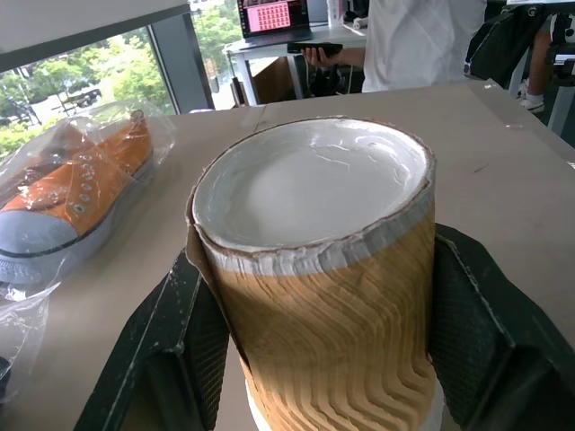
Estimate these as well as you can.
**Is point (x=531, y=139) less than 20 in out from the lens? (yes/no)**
Yes

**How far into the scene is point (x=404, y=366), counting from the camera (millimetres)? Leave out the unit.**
77

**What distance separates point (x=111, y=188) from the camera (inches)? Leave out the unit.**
15.0

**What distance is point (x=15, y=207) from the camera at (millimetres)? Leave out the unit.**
320

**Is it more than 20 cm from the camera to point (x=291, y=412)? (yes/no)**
No

